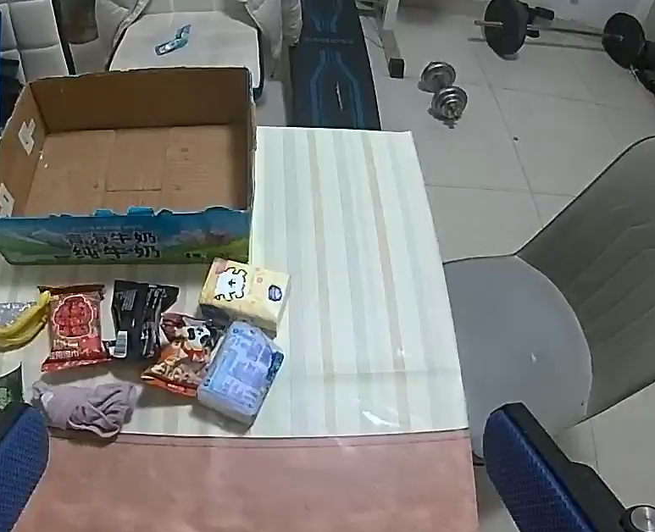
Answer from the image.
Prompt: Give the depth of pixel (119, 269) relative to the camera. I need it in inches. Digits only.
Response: 23.8

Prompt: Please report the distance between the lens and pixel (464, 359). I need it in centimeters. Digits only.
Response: 90.1

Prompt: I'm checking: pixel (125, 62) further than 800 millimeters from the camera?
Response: Yes

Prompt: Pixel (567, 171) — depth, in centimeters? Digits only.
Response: 176.4

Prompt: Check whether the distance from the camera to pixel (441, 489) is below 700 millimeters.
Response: Yes

